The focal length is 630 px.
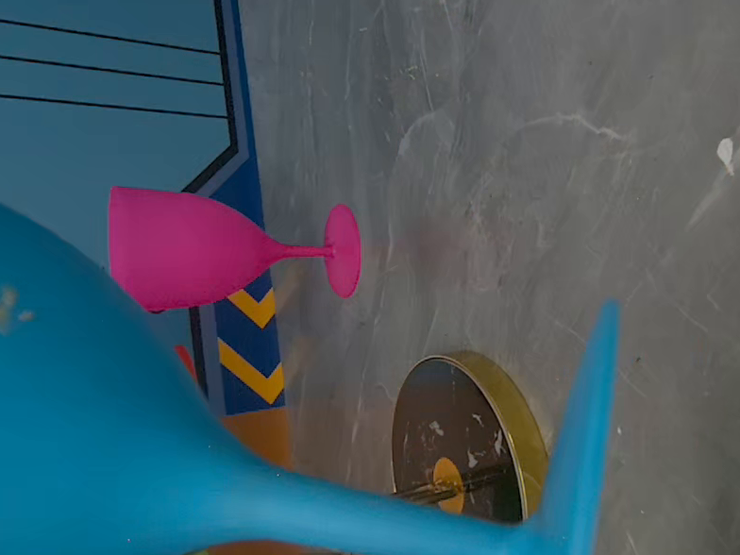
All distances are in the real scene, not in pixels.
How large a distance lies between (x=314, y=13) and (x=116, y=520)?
55.5 cm

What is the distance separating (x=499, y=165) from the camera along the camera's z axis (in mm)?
360

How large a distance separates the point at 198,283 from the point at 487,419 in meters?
0.24

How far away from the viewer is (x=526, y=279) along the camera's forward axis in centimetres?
34.1

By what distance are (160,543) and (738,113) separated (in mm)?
227

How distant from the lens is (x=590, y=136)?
0.29 m

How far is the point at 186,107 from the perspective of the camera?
80.4 centimetres

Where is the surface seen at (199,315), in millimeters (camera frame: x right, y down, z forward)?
(-176, 42, 766)

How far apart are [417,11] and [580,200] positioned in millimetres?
197

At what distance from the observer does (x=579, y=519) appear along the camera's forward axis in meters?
0.07

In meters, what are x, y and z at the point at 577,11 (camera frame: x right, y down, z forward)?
(0.101, -0.119, 0.298)

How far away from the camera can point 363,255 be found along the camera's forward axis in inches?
20.92

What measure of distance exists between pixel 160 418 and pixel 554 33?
277 mm

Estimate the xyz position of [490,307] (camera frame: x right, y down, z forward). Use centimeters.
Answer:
(7.3, 1.7, 37.3)

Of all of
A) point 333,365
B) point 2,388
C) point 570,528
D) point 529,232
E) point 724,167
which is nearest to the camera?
point 570,528

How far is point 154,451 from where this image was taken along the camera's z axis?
0.330 feet

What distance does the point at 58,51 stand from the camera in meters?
0.76

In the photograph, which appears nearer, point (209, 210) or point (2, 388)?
point (2, 388)

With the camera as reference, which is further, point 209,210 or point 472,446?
point 209,210

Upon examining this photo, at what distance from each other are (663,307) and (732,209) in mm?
51

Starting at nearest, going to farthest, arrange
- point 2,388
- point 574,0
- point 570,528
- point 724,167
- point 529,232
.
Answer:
point 570,528
point 2,388
point 724,167
point 574,0
point 529,232

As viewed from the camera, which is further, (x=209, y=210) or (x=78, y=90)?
(x=78, y=90)

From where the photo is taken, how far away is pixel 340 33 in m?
0.55
